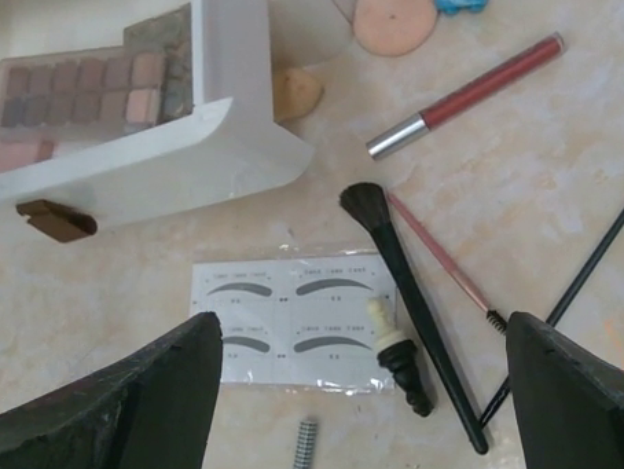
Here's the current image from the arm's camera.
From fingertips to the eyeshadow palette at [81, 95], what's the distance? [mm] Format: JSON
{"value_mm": 284}
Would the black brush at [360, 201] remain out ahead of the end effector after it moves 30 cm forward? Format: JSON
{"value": false}
